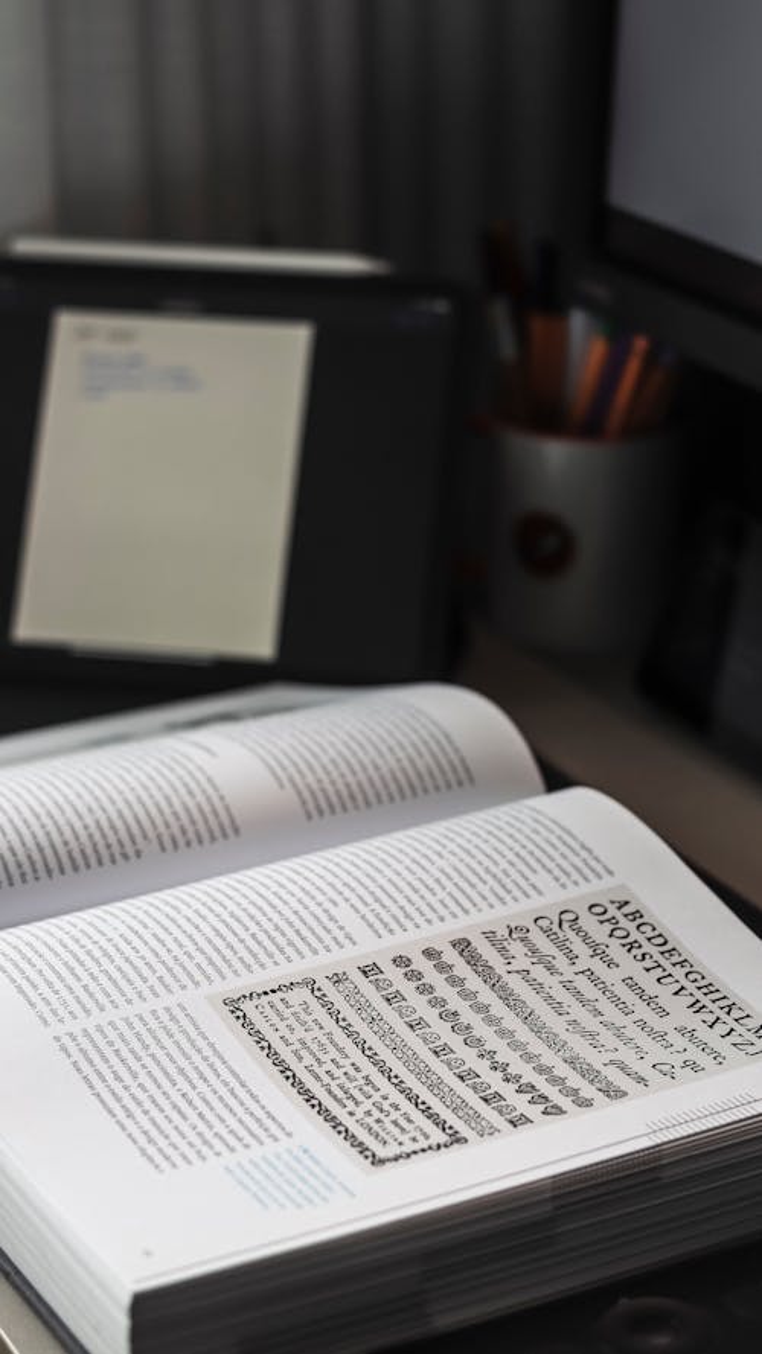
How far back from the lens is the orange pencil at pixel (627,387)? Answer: About 4 feet from the camera.
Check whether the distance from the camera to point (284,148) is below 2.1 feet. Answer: no
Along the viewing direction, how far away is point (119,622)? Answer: Roughly 4 feet.
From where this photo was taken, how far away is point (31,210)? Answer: 5 feet, roughly.
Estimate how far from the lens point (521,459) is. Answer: It's about 4 feet away.
